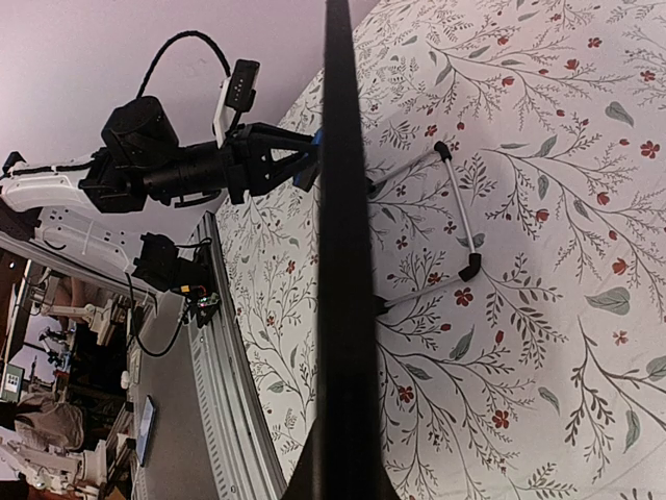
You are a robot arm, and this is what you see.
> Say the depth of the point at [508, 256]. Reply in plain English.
Roughly 262 mm.
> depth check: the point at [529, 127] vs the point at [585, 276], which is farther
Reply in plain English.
The more distant is the point at [529, 127].
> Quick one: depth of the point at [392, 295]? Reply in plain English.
Roughly 333 mm from the viewpoint.
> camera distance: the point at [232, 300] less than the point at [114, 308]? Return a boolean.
true
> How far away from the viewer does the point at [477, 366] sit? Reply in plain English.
Approximately 247 mm.
